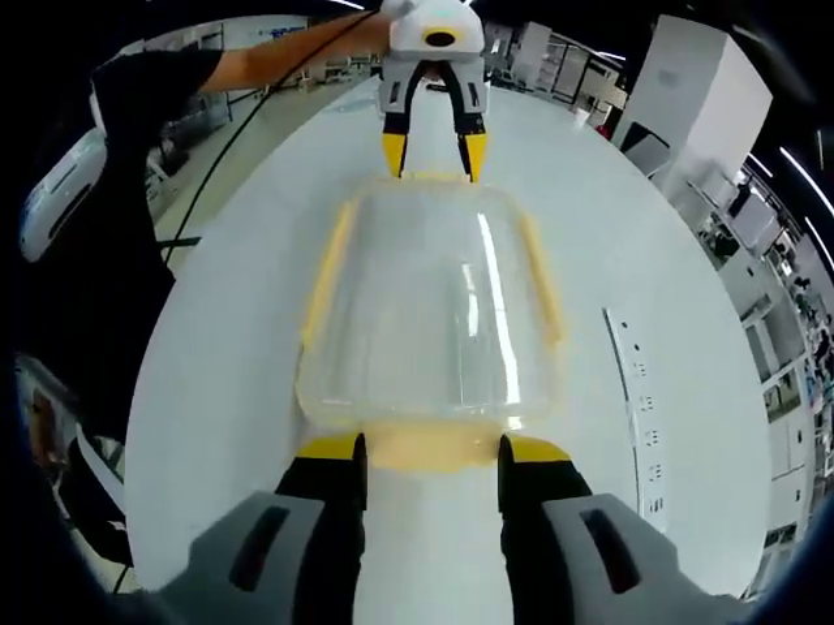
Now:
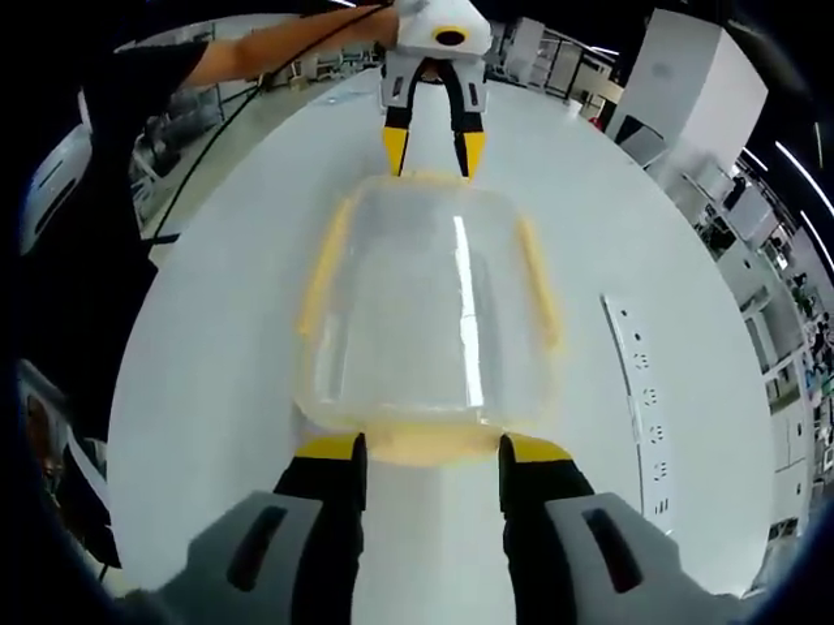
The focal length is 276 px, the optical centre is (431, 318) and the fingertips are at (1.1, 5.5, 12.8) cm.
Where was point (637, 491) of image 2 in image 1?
[634, 492]
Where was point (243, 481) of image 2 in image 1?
[246, 482]
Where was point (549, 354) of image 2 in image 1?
[552, 349]
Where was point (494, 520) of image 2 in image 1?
[492, 522]
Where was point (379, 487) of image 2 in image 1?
[380, 488]
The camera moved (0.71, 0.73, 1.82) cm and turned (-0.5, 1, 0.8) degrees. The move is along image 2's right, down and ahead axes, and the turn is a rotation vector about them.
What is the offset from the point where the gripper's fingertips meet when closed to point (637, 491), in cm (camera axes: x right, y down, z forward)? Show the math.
Match in image 1: (634, 492)
Lens distortion: too large to triangulate
Depth by eye: about 16.6 cm
Right of the camera: about 19.7 cm
Down from the camera: about 16.6 cm
From the fingertips = (right, down, depth) - fingertips = (19.7, 16.6, 16.6) - (1.1, 5.5, 12.8) = (18.6, 11.1, 3.8) cm
If I closed now, would that point be between the fingertips? no
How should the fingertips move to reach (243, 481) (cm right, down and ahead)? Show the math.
Match in image 1: (246, 482)
Lens distortion: too large to triangulate
Depth by eye: about 14.3 cm
Right of the camera: about -14.2 cm
Down from the camera: about 12.3 cm
From the fingertips = (right, down, depth) - fingertips = (-14.2, 12.3, 14.3) - (1.1, 5.5, 12.8) = (-15.3, 6.8, 1.5) cm
If I closed now, would that point be between the fingertips? no
